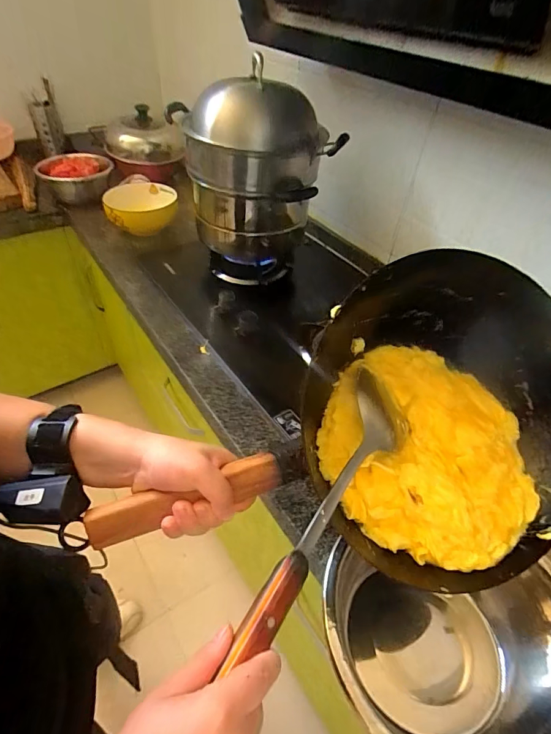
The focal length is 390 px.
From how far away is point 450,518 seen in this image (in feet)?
1.28

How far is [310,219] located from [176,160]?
52.3cm

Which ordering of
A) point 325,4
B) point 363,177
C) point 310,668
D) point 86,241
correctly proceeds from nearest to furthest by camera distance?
point 325,4 < point 310,668 < point 363,177 < point 86,241

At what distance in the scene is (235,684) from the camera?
213 millimetres

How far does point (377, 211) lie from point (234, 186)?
401 mm

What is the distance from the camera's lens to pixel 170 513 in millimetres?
306

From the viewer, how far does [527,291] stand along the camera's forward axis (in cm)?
42.3

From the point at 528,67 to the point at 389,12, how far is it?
0.716ft

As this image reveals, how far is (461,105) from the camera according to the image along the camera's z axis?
678mm

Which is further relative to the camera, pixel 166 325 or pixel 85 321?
pixel 85 321

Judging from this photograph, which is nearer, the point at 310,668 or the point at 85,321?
the point at 310,668

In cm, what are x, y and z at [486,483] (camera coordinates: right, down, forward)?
(22.4, 12.5, 42.5)

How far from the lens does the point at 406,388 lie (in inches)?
17.44

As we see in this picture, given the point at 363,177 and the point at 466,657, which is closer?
the point at 466,657

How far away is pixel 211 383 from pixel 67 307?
38.64 inches

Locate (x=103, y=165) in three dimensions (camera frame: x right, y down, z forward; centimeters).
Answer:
(-55.5, -64.6, 128.4)

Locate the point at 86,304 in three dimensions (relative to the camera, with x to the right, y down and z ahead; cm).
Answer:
(-71.0, -23.1, 145.9)

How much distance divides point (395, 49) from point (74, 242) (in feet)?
3.58

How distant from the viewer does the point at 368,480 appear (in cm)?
39.8

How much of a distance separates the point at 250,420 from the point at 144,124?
114.0 centimetres

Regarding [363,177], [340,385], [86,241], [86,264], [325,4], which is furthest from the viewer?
[86,264]

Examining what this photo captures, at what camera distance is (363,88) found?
0.79 m

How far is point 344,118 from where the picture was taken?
2.898 ft
